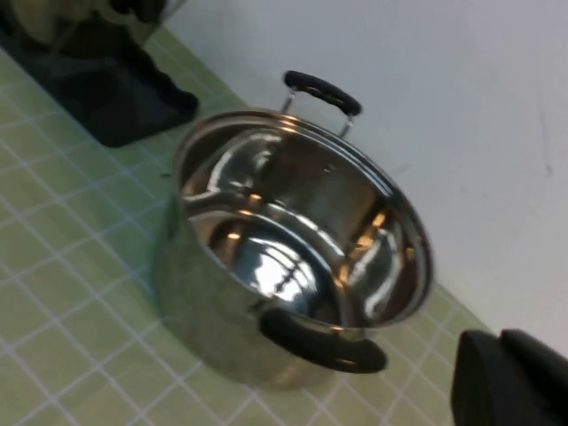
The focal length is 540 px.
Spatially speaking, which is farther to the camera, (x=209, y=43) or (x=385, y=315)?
(x=209, y=43)

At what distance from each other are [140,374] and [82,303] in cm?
7.3

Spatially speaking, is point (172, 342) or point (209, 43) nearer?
point (172, 342)

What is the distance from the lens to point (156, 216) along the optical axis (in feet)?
1.671

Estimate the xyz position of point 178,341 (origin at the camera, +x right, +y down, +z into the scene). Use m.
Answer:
(-0.084, 0.095, 0.440)

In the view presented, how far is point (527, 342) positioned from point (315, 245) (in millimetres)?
446

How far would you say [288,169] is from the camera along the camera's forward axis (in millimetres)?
523

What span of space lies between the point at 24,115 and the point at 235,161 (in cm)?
20.6

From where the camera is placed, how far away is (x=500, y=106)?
0.520 meters

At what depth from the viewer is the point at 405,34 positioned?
1.806 feet

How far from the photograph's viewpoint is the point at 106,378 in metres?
0.398

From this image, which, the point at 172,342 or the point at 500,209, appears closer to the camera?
the point at 172,342

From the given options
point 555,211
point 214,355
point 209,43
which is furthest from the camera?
point 209,43

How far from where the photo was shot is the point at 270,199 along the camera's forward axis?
0.544m

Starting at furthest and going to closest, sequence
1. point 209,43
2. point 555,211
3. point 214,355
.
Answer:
point 209,43 > point 555,211 > point 214,355

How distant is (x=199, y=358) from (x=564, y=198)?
371 mm

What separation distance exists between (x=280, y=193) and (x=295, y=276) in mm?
85

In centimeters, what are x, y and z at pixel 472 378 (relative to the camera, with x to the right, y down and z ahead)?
(3.7, 3.0, 10.6)

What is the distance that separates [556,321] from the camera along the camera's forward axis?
57.2 centimetres

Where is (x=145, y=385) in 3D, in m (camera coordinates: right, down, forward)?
(-0.102, 0.121, 0.407)

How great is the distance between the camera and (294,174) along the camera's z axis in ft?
1.728

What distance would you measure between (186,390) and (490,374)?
1.166 ft

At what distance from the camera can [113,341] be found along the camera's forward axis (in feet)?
1.368
